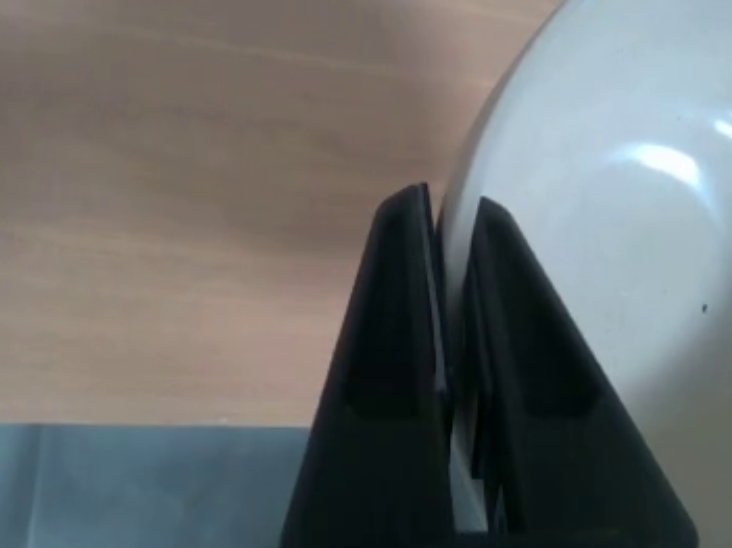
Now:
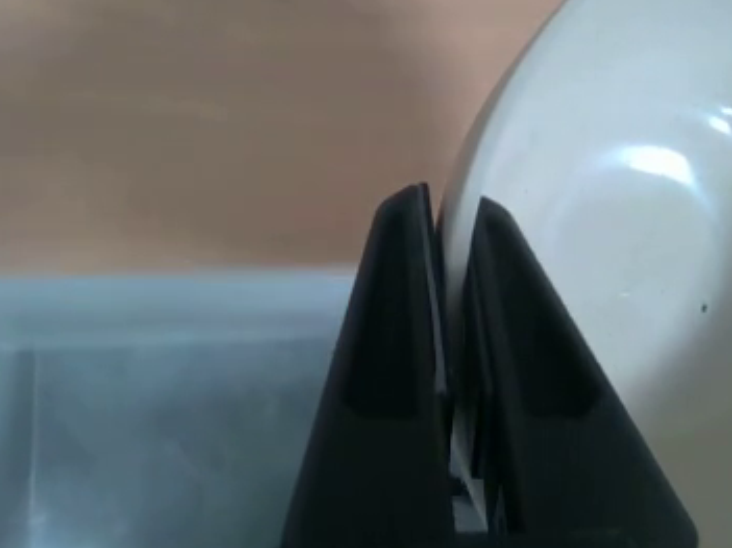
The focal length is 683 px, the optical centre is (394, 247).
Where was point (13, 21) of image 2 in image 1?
[60, 162]
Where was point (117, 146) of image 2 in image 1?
[153, 292]
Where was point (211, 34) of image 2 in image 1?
[255, 178]
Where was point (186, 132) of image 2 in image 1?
[223, 279]
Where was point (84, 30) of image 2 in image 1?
[129, 172]
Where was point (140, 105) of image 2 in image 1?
[179, 250]
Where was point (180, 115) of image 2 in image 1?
[218, 261]
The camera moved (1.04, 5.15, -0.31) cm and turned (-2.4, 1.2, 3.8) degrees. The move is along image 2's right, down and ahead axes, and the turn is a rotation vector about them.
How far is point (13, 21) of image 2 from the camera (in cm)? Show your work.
Match in image 1: (60, 162)
Lens distortion: small
With the camera's turn undone = (60, 162) rotated by (2.4, -1.2, -3.8) degrees = (34, 155)
Disparity in y = 155 − 21 = 134 px
Pixels from centre = 155 − 247 = -92 px
Depth = (focal length × move down − pixels from centre × move ahead) / disparity = (683 × 5.15 − (-92) × (-0.31)) / 134 = (3517.45 − 28.52) / 134 = 3488.93 / 134 = 26.0 cm
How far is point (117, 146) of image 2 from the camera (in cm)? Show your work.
Match in image 1: (153, 292)
Lens distortion: small
With the camera's turn undone = (153, 292) rotated by (2.4, -1.2, -3.8) degrees = (140, 280)
Disparity in y = 280 − 146 = 134 px
Pixels from centre = 280 − 247 = 33 px
Depth = (focal length × move down − pixels from centre × move ahead) / disparity = (683 × 5.15 − 33 × (-0.31)) / 134 = (3517.45 − (-10.23)) / 134 = 3527.68 / 134 = 26.3 cm
